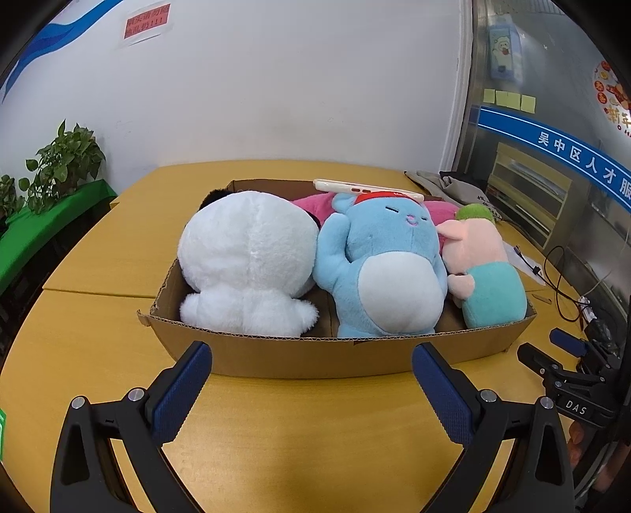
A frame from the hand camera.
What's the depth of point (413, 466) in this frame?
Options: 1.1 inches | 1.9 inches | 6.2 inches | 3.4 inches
6.2 inches
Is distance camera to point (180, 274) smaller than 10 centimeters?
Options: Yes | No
No
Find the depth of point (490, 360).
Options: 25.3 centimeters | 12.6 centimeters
25.3 centimeters
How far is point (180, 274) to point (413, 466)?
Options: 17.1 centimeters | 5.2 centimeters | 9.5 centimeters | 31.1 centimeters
31.1 centimeters
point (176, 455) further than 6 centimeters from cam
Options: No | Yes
Yes
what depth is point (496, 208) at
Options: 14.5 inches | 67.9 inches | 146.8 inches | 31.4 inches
31.4 inches
